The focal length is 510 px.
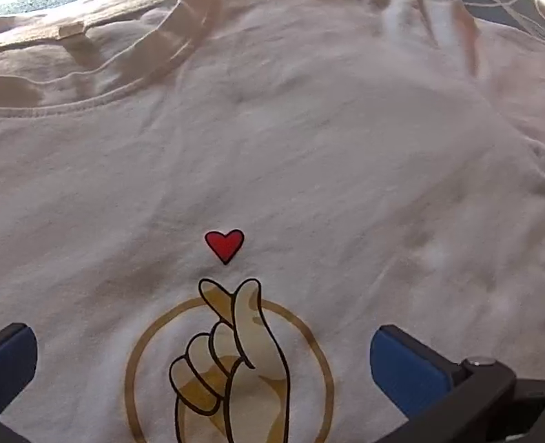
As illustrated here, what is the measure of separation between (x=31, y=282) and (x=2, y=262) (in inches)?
0.58

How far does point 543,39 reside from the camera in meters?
0.359

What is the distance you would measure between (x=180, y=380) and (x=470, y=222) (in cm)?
15.9

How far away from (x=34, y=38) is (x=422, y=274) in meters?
0.220

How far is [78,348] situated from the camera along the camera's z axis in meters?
0.172

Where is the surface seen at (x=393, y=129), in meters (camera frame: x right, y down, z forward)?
(0.063, -0.047, 0.257)

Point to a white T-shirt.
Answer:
[142,157]

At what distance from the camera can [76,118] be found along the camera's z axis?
0.709 ft

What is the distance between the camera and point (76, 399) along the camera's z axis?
16.4cm

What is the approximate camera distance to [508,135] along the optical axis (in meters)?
0.277

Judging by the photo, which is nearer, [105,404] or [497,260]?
[105,404]

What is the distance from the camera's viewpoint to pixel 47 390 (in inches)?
6.39

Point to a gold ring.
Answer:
(231,377)

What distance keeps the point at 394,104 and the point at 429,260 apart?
0.289 feet

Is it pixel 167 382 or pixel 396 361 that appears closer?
pixel 396 361

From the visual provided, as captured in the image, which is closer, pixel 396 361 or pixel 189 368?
pixel 396 361

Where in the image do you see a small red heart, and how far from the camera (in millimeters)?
[224,244], 207 millimeters

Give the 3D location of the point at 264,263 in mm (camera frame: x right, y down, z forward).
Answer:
(-3, 17, 208)

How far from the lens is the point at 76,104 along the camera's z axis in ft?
0.719

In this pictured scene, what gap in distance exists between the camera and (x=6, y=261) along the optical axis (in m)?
0.179
